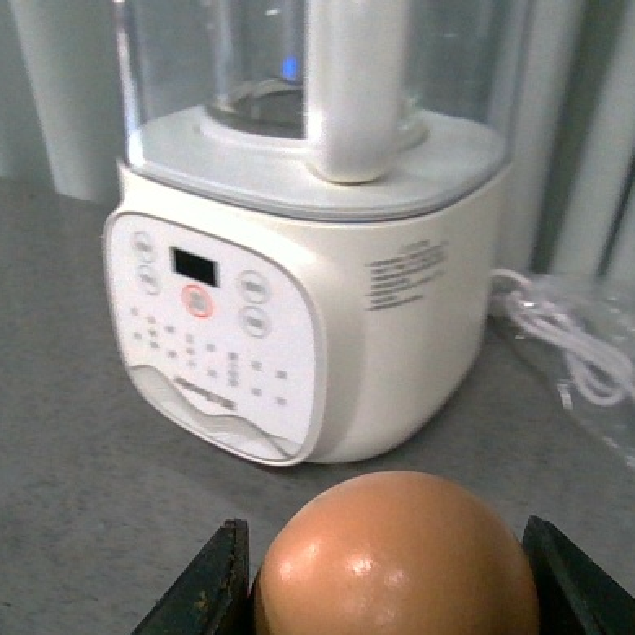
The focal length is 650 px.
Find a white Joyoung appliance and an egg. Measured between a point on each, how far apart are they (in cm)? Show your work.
White Joyoung appliance: pixel (303, 228), depth ≈ 29.0 cm
Egg: pixel (393, 598), depth ≈ 8.1 cm
Difference across the image ≈ 10.2 cm
Depth difference = 29.0 - 8.1 = 20.9 cm
Straight-line distance = √(difference across the image² + depth difference²) = √(10.2² + 20.9²) = 23.3 cm
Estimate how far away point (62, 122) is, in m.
0.734
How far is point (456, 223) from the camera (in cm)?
32.0
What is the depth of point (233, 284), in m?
0.314
